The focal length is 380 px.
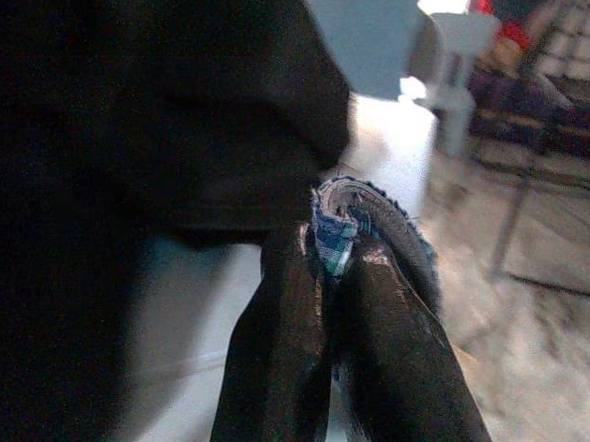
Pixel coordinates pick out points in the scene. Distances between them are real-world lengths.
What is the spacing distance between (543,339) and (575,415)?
196 mm

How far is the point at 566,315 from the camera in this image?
3.563ft

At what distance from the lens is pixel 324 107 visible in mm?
205

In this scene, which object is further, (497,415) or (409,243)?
(497,415)

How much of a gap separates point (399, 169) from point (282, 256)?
0.806ft

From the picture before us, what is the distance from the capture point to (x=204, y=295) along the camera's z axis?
189 millimetres

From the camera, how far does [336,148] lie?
0.220 meters

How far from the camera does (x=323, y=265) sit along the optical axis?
0.239 feet

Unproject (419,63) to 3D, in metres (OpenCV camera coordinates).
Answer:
(0.311, -0.394, 0.949)

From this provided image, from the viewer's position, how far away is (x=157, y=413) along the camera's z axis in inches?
6.11

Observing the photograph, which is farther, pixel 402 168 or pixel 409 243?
pixel 402 168

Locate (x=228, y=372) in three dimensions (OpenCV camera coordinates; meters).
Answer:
(-0.011, 0.025, 0.062)

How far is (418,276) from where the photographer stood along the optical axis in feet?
0.305

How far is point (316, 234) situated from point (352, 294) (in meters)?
0.014

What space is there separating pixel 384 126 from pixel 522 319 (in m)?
0.973

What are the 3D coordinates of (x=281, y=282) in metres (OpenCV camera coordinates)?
(-0.002, 0.011, 0.067)

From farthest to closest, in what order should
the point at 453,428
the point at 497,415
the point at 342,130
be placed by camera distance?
the point at 497,415
the point at 342,130
the point at 453,428

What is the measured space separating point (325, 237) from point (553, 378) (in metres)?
1.114

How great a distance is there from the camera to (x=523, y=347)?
97.9 cm

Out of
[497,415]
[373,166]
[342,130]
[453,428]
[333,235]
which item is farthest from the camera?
[497,415]

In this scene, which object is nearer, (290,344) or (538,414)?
(290,344)

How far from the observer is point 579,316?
1088 millimetres

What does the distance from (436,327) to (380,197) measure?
0.042 metres
